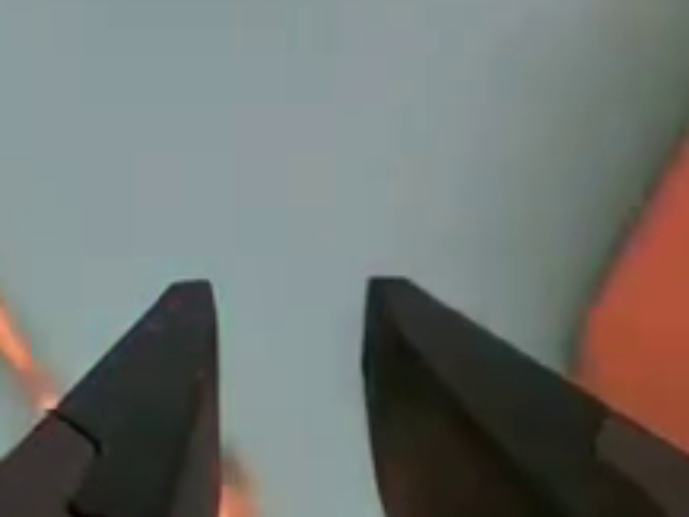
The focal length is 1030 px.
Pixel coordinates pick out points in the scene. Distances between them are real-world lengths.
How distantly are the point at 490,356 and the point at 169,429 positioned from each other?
0.095 ft

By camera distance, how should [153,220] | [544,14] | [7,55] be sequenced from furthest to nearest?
[544,14] > [153,220] > [7,55]

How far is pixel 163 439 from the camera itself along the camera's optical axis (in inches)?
2.80

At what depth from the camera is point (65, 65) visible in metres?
0.220

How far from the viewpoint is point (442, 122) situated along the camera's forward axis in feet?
0.913

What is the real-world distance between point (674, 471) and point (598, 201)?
0.246 m

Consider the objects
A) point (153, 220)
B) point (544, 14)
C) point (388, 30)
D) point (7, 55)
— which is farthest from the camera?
point (544, 14)

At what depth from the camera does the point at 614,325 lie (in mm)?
295

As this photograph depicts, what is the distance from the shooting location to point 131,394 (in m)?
0.077

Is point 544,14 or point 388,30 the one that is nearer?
point 388,30

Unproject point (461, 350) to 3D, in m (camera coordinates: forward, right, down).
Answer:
(0.090, 0.009, 0.007)

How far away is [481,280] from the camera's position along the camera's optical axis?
0.290 metres

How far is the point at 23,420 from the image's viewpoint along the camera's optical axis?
223 mm

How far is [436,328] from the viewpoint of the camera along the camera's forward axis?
0.311 feet

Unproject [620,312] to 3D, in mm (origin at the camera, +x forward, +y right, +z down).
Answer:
(296, 73, 14)

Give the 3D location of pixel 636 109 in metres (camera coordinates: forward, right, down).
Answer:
(0.316, 0.084, -0.045)

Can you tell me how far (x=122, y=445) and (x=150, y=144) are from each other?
171 millimetres

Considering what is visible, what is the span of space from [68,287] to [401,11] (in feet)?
0.369

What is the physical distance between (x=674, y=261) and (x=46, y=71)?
173 mm

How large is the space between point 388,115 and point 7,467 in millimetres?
212

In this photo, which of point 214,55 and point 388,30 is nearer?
point 214,55

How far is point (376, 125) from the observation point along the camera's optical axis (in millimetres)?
267
